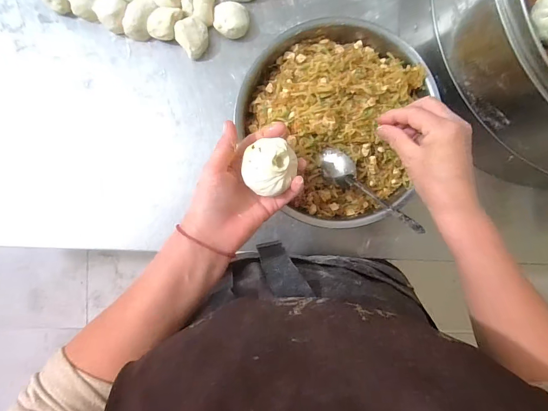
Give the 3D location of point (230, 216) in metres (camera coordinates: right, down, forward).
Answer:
(-0.043, 0.010, 0.316)

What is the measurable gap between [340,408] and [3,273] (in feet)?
4.738

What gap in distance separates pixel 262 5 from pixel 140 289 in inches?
16.83

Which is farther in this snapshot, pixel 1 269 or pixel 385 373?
pixel 1 269

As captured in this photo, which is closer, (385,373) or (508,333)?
(385,373)

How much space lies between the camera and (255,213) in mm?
330

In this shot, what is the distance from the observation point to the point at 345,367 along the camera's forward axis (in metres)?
0.192

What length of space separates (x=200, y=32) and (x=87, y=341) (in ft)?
1.321

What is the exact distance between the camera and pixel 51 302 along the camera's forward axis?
122.1 cm

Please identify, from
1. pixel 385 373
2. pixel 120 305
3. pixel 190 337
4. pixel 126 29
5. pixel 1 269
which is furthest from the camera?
pixel 1 269

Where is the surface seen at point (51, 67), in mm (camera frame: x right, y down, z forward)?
(-328, -203, 476)

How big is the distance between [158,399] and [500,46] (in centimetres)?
41.9

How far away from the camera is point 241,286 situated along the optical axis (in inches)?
12.62

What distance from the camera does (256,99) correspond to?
42.3cm

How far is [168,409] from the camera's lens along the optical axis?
0.576ft

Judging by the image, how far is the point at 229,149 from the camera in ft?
1.038

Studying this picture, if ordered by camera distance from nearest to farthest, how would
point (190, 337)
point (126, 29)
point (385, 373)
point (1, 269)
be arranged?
point (385, 373)
point (190, 337)
point (126, 29)
point (1, 269)

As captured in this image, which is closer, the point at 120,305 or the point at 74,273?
the point at 120,305

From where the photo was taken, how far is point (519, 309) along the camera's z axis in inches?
11.43

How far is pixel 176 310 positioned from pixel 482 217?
0.986 ft

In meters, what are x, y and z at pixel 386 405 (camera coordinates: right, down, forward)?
(0.060, 0.106, 0.172)

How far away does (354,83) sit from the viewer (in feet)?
1.258

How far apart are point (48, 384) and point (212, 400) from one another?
0.628ft
